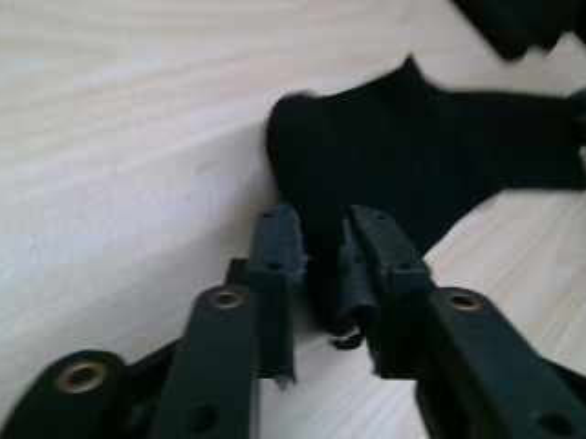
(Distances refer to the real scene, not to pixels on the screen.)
need distance point [220, 103] to point [233, 66]
Roughly is fine.
Somewhere around 1 inch.
If you measured from the camera, would point [389, 291] or point [273, 392] be closer?
Point [389, 291] is closest.
So is point [233, 66] further from the camera than 4 inches, would you say? Write 1 for yes and 0 for no.
1
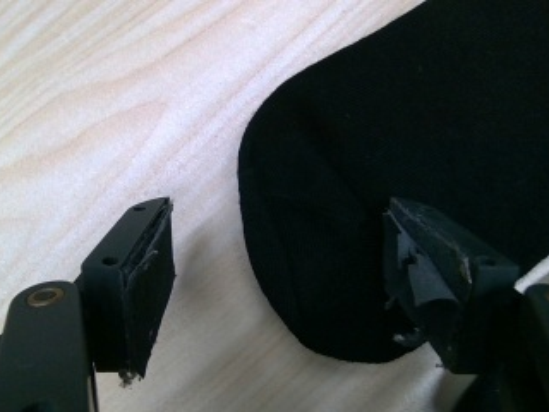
need distance point [285, 103] to point [287, 344]
Roughly is fine.
Somewhere around 3 inches.
So is point [400, 241] further from the camera than 2.3 inches, would you say? Write 1 for yes and 0 for no.
1
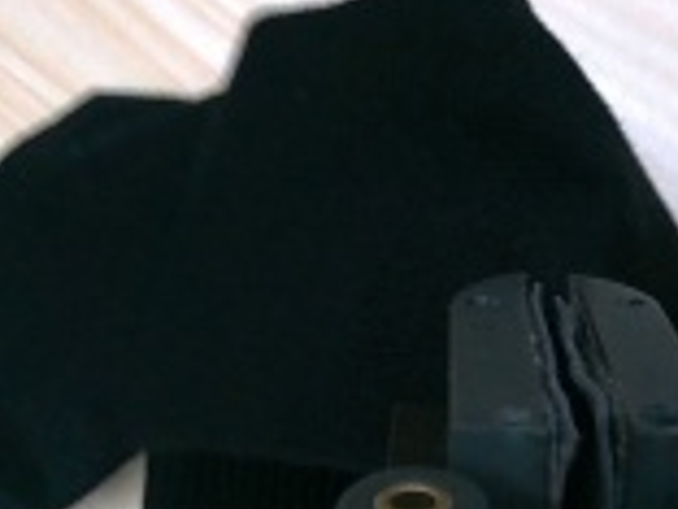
need distance point [610, 306] to point [501, 380]
Roughly is fine.
Somewhere around 1 inch.
So is point [501, 380] further from the camera than 2 inches, would you say? Write 1 for yes and 0 for no.
1
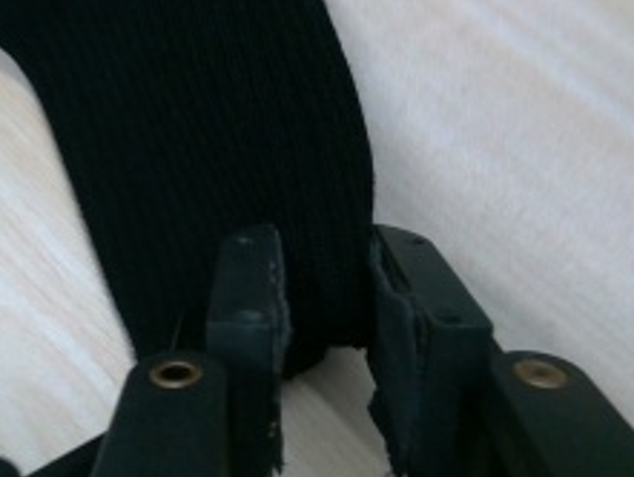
need distance point [127, 415] to point [454, 107]
Roughly is fine.
Somewhere around 4 inches.
So is point [595, 280] further from the camera than 2 inches, would you say? Write 1 for yes and 0 for no.
1
